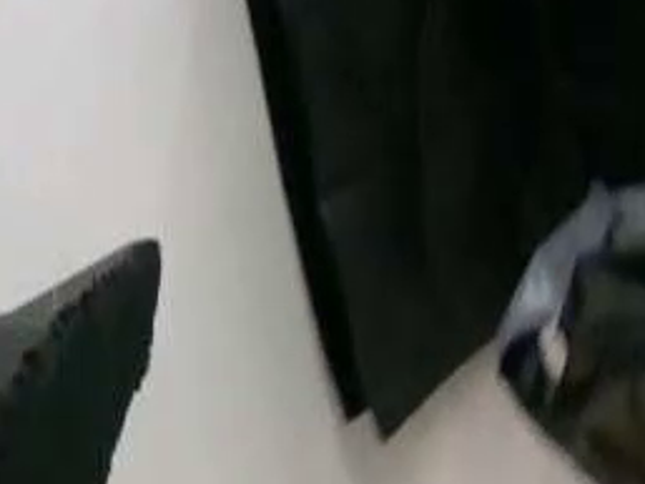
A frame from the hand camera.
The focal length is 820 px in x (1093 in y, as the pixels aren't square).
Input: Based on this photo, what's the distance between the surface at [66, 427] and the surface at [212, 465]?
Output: 15.7 in
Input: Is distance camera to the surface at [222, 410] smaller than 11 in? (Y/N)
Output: N
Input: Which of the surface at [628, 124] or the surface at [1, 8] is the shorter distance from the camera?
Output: the surface at [1, 8]
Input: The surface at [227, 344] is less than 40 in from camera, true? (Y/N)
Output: Y
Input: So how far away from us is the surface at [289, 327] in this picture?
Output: 19.7 in
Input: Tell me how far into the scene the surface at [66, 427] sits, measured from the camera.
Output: 4.0 in
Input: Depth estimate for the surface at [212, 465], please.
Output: 19.2 in
